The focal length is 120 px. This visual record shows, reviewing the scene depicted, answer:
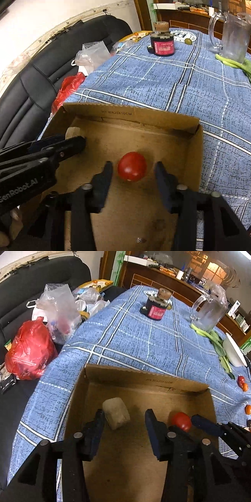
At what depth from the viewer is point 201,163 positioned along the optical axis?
85 millimetres

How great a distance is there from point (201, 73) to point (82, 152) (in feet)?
0.850

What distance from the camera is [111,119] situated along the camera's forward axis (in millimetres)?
164

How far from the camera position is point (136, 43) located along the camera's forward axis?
1.017 feet

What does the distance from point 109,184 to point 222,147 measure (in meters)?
0.143

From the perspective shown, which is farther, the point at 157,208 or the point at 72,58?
the point at 72,58

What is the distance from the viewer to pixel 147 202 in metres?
0.107

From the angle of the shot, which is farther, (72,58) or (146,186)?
(72,58)

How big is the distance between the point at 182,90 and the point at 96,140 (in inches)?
5.82

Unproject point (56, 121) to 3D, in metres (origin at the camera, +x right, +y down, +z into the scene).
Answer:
(-0.114, -0.007, 0.172)

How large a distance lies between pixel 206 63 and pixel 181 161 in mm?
238

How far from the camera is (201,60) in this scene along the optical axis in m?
0.209

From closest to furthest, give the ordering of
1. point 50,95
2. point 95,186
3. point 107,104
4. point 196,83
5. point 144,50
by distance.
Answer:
1. point 95,186
2. point 107,104
3. point 196,83
4. point 144,50
5. point 50,95

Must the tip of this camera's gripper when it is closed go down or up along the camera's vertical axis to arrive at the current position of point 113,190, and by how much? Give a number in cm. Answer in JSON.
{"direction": "down", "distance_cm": 3.0}

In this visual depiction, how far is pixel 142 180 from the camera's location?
0.122 m

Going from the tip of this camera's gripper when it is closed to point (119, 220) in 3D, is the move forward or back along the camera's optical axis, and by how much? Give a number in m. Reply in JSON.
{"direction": "back", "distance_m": 0.024}

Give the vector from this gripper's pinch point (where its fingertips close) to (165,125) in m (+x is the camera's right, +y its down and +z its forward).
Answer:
(0.036, -0.046, 0.003)

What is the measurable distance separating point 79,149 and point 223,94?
9.32 inches

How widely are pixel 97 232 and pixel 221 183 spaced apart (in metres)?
0.161

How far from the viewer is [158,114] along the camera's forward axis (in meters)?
0.122

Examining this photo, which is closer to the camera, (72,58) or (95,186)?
(95,186)

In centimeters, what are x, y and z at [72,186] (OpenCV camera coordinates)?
(-7.4, 8.1, 13.4)

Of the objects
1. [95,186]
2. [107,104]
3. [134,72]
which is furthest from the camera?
[134,72]

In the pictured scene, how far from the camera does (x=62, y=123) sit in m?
0.184

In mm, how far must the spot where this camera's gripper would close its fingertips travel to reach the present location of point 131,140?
37

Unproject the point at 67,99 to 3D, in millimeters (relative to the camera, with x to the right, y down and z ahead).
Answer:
(-128, -58, 233)

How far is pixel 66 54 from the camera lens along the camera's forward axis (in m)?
0.715
